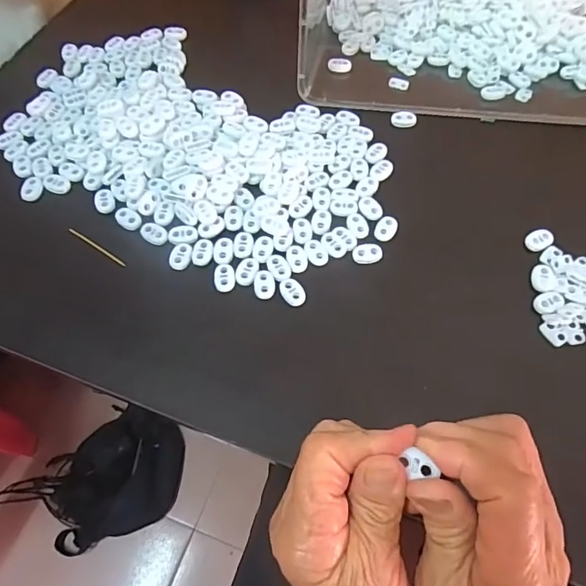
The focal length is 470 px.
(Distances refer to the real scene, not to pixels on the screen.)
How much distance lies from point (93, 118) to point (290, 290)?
0.790 feet

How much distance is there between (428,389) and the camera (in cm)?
32.6

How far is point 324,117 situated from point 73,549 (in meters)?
0.950

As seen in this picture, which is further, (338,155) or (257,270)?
(338,155)

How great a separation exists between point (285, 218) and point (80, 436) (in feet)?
3.010

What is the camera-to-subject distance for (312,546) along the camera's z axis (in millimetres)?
189

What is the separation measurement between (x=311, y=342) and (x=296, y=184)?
13.5cm

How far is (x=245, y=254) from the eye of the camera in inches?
14.10

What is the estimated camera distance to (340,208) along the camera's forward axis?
1.242 feet

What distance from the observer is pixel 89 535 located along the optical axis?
940 millimetres

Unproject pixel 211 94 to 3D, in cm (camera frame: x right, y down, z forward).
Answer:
(-7.4, -18.1, 42.7)

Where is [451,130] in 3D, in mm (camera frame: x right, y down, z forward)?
(143, -146, 422)

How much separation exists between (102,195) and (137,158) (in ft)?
0.144

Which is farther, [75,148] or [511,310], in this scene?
[75,148]

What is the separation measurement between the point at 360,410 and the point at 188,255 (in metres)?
0.170

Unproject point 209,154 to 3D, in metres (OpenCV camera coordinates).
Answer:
(-0.069, -0.116, 0.391)

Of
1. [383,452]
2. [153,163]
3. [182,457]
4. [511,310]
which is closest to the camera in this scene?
[383,452]

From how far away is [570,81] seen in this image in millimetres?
452

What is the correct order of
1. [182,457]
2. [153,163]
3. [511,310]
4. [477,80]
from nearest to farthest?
[511,310]
[153,163]
[477,80]
[182,457]

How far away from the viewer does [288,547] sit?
0.194 metres

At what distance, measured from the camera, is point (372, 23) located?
1.571 feet

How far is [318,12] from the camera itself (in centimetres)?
49.0

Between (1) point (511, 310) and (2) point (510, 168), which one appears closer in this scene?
(1) point (511, 310)
